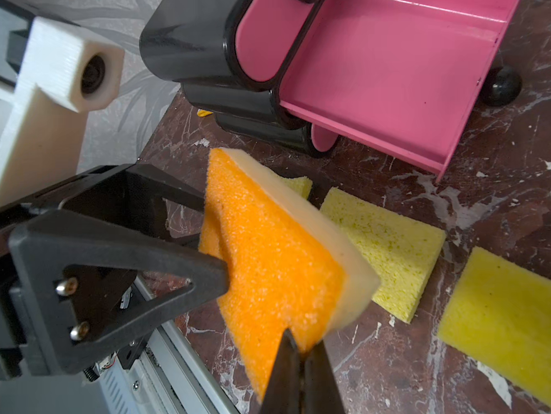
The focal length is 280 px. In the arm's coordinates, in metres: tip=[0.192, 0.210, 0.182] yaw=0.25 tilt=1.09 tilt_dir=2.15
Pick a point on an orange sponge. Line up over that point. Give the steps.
Orange sponge: at (275, 265)
Going straight down, the gripper lands at: (418, 351)
Error right in the image: about -0.003 m
Error up in the image: about 0.021 m
Image right, in the arm's axes = (cos(yaw), sin(yaw)) = (cos(0.25), sin(0.25)) = (0.969, 0.247)
Image up, in the arm's axes = (-sin(yaw), cos(yaw)) = (-0.247, 0.969)
Move = error right * image right + error up * image up = -0.003 * (0.969, 0.247) + 0.021 * (-0.247, 0.969) = (-0.008, 0.020) m
Target = tip + move = (0.192, 0.210) + (-0.008, 0.020) = (0.184, 0.230) m
Length of the move = sqrt((-0.008)^2 + 0.020^2) = 0.022 m
Lined up before moving (within 0.02 m)? 0.022 >= 0.02, so no
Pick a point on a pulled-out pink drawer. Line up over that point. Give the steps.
Pulled-out pink drawer: at (384, 58)
Going straight down, the gripper lands at: (418, 351)
Error right in the image: about 0.027 m, after correcting for the viewing angle (in raw pixels, the point is left of the landing spot)
Error up in the image: about 0.245 m
Image right, in the arm's axes = (cos(yaw), sin(yaw)) = (cos(0.25), sin(0.25)) = (0.969, 0.247)
Image up, in the arm's axes = (-sin(yaw), cos(yaw)) = (-0.247, 0.969)
Move = error right * image right + error up * image up = 0.027 * (0.969, 0.247) + 0.245 * (-0.247, 0.969) = (-0.034, 0.244) m
Target = tip + move = (0.192, 0.210) + (-0.034, 0.244) = (0.158, 0.454) m
Length of the move = sqrt((-0.034)^2 + 0.244^2) = 0.246 m
Lined up before moving (within 0.02 m)? 0.246 >= 0.02, so no
